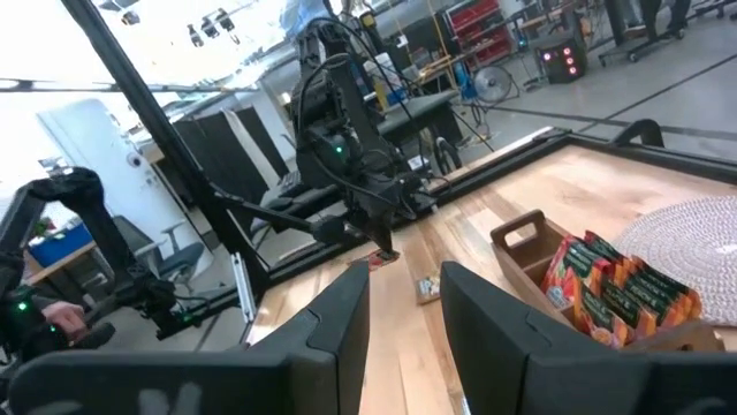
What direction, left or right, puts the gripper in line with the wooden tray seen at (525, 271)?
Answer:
right
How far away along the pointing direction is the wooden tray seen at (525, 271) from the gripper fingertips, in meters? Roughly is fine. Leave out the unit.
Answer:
0.26
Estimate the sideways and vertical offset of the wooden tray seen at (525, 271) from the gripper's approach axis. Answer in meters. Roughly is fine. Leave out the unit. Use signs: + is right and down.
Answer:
(0.16, 0.15)
